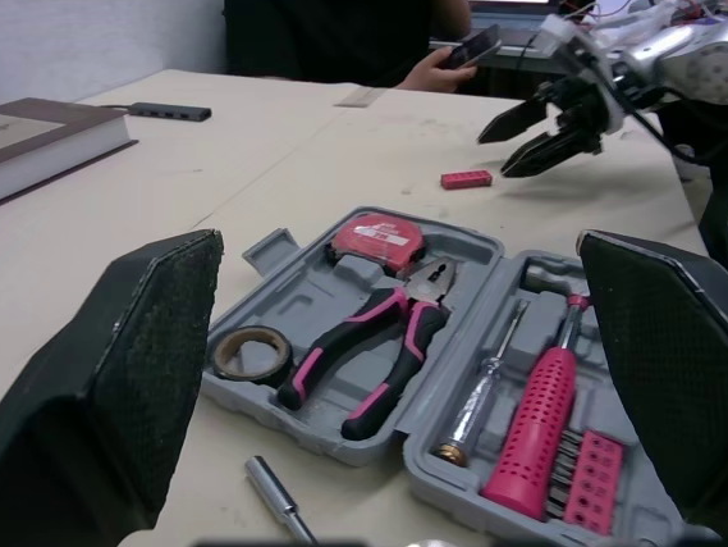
Query: I want to know how far the point at column 426, row 475 is from the camera. In cm, please. Number only.
Result: 19.8
Query: Looking at this photo, what's the depth of the point at column 708, row 46 (cm)? Number only.
Result: 37.2
Query: How far away does the point at column 575, row 136 sit from the point where this was shot (cm)? Number only.
Result: 43.5
Query: Which has the larger depth value, the point at column 273, row 431 or the point at column 514, row 432?
Result: point at column 273, row 431
Query: Please determine whether the point at column 608, row 92 is closer to the camera than the point at column 604, row 254. True or false?
Result: False
Query: Tell me how far it is between the point at column 604, row 254 and the point at column 708, row 46. In cm, please. Number only.
Result: 39.4
Query: Length of the straight line joining the point at column 426, row 475 and the point at column 608, row 92 (cm)? Number only.
Result: 35.2
